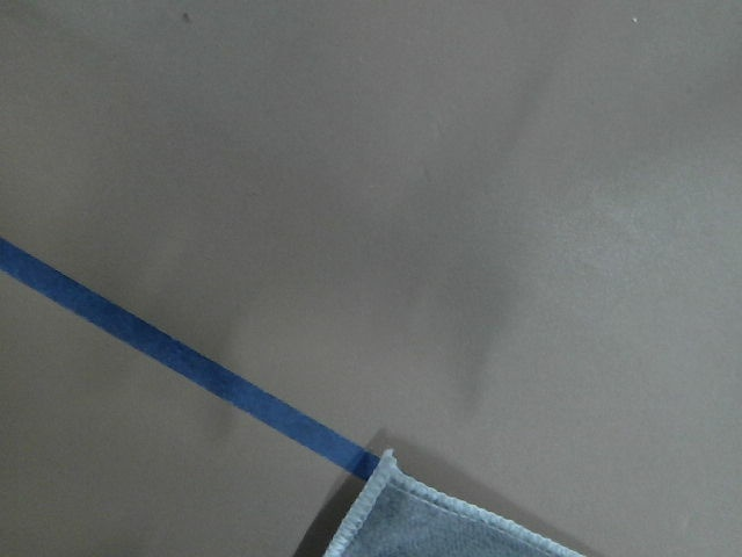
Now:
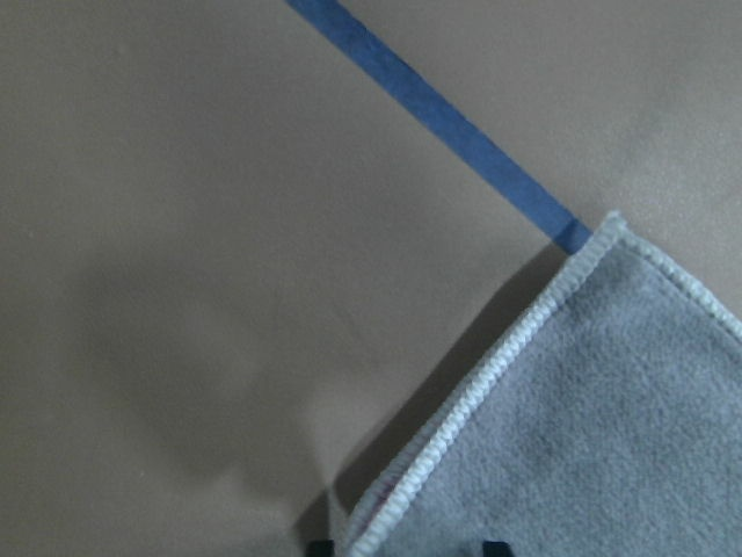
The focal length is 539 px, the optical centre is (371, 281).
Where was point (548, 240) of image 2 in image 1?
[347, 473]
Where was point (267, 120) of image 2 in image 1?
[102, 425]
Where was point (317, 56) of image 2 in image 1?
[135, 367]
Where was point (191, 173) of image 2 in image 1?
[47, 480]
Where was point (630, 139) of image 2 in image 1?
[400, 379]
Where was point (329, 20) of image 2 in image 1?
[141, 337]
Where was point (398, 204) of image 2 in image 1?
[218, 470]
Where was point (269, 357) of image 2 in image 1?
out of view
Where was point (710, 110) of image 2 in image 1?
[462, 341]
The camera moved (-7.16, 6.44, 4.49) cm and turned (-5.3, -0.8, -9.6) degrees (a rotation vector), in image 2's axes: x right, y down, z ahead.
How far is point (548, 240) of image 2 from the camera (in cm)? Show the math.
In image 1: (347, 473)
Lens distortion: small
Without the rotation = (347, 473) rotated by (5.3, 0.8, 9.6) degrees = (328, 413)
Shift in x = 328 - 548 = -220 px
Pixels from centre = 328 - 371 = -43 px
Depth = (focal length · move right - pixels from centre · move ahead) / shift = (539 · (-7.16) - (-43) · 4.49) / (-220) = (-3859.24 - (-193.07)) / (-220) = -3666.17 / (-220) = 16.7 cm
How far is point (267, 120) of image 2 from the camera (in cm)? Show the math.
In image 1: (102, 425)
Lens distortion: small
Without the rotation = (102, 425) rotated by (5.3, 0.8, 9.6) degrees = (100, 327)
Shift in y = 327 - 120 = 207 px
Pixels from centre = 327 - 281 = 46 px
Depth = (focal length · move down - pixels from centre · move ahead) / shift = (539 · 6.44 - 46 · 4.49) / 207 = (3471.16 - 206.54) / 207 = 3264.62 / 207 = 15.8 cm
